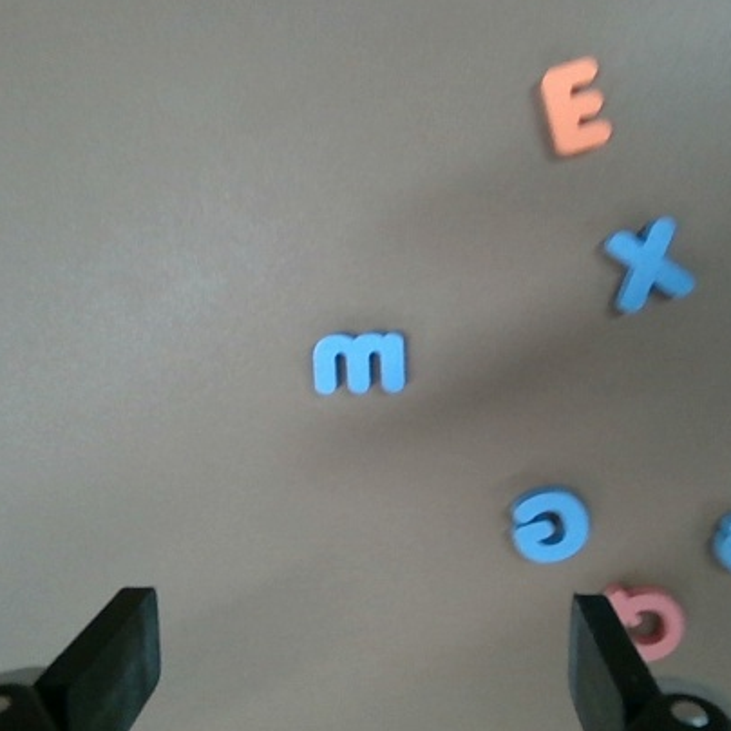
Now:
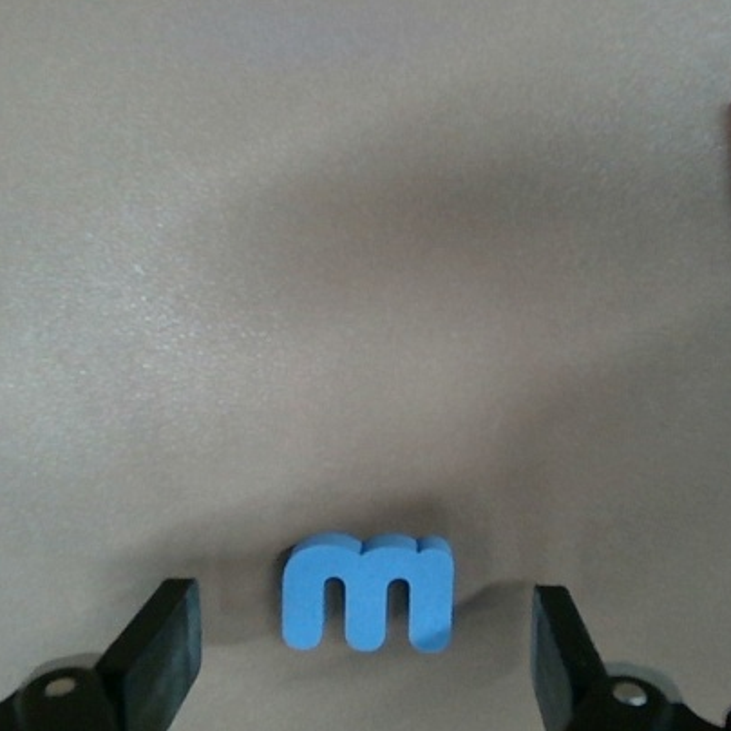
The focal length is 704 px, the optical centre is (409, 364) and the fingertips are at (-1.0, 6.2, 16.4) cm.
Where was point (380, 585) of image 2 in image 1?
[365, 356]
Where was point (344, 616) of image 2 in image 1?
[347, 375]
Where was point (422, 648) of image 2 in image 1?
[389, 392]
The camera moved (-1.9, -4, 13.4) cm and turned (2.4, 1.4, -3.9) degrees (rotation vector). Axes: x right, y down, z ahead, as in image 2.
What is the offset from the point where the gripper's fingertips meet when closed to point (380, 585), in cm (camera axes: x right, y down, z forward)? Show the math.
Same point in image 1: (365, 356)
Lens distortion: small
Without the rotation = (365, 356) rotated by (-2.4, -1.4, 3.9) degrees = (347, 382)
Shift in y = 382 - 585 = -203 px
Pixels from centre = 382 - 364 = 18 px
Depth = (focal length · move down - pixels from centre · move ahead) / shift = (704 · (-4) - 18 · 13.4) / (-203) = (-2816 - 241.2) / (-203) = -3057.2 / (-203) = 15.1 cm
Right of the camera = (x - centre x) · depth / focal length = (380 - 409) · 15.1 / 704 = -0.6 cm
Down from the camera = (y - centre y) · depth / focal length = (585 - 364) · 15.1 / 704 = 4.7 cm
Offset = (right, down, depth) - fingertips = (-0.6, 4.7, 15.1) - (-1.0, 6.2, 16.4) = (0.4, -1.5, -1.3) cm
Would closing now pinch that exact spot? maybe
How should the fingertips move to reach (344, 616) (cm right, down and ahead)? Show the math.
Same point in image 1: (347, 375)
Lens distortion: small
Without the rotation = (347, 375) rotated by (-2.4, -1.4, 3.9) degrees = (328, 400)
Shift in y = 400 - 616 = -216 px
Pixels from centre = 400 - 364 = 36 px
Depth = (focal length · move down - pixels from centre · move ahead) / shift = (704 · (-4) - 36 · 13.4) / (-216) = (-2816 - 482.4) / (-216) = -3298.4 / (-216) = 15.3 cm
Right of the camera = (x - centre x) · depth / focal length = (344 - 409) · 15.3 / 704 = -1.4 cm
Down from the camera = (y - centre y) · depth / focal length = (616 - 364) · 15.3 / 704 = 5.5 cm
Offset = (right, down, depth) - fingertips = (-1.4, 5.5, 15.3) - (-1.0, 6.2, 16.4) = (-0.4, -0.7, -1.1) cm
Would closing now pinch that exact spot? yes
